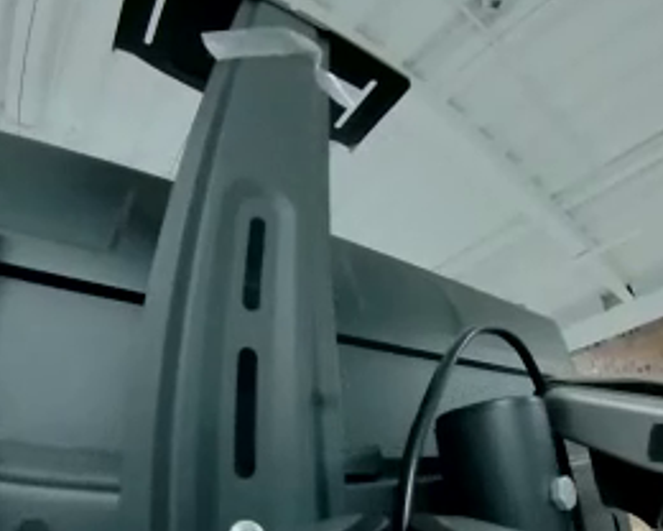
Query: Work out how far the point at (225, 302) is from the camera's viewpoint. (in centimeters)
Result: Approx. 14.2 cm
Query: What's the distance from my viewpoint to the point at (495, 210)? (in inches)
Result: Approx. 83.7 in
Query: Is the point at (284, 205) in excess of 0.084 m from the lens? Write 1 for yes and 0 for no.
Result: 1
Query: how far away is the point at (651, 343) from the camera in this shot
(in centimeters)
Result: Approx. 250.7 cm
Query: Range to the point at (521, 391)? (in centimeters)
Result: Approx. 36.4 cm
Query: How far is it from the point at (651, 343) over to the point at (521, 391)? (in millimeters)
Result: Approx. 3287 mm
